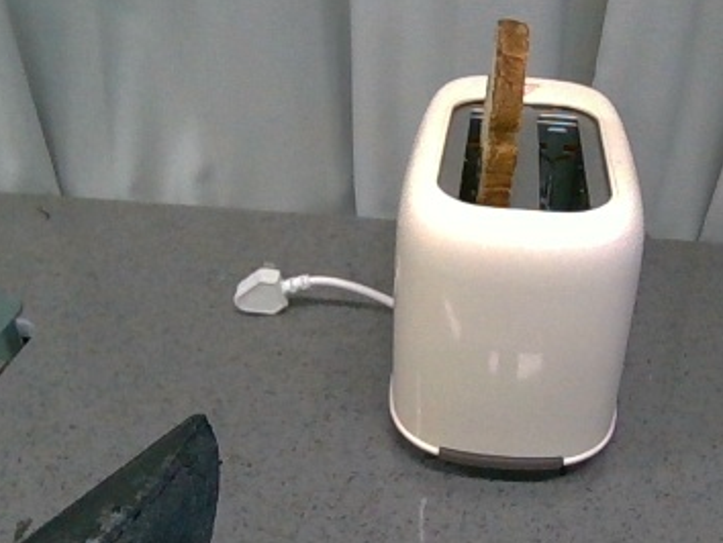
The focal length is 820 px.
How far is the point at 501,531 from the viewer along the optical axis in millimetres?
425

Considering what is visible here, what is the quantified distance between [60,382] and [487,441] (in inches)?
11.06

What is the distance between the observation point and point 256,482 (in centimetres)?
46.2

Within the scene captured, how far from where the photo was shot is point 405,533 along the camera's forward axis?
42.6 centimetres

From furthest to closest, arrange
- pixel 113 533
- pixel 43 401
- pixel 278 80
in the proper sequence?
pixel 278 80, pixel 43 401, pixel 113 533

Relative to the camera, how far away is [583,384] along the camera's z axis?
1.356 feet

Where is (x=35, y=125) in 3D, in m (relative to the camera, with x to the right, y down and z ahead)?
(-0.271, -0.122, 0.733)

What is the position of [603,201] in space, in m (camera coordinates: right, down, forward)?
(0.123, -0.036, 0.404)

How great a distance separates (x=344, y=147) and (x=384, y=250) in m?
0.096

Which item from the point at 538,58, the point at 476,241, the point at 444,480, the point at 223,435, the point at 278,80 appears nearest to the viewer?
the point at 476,241

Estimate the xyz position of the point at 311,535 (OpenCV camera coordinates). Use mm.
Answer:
(-25, 138, 428)

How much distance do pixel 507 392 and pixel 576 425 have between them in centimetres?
4.7

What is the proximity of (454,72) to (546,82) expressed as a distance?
0.416ft

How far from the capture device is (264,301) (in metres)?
0.595

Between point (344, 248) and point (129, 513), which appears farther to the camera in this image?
point (344, 248)

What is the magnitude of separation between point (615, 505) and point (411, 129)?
1.162 ft

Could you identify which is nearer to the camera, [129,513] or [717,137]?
[129,513]

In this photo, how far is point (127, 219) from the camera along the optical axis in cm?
73.2

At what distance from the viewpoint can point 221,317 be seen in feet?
1.968

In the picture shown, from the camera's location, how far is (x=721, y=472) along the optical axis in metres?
0.452

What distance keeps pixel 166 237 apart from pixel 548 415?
15.51 inches

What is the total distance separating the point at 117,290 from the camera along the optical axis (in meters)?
0.635

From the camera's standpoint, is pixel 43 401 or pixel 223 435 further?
pixel 43 401
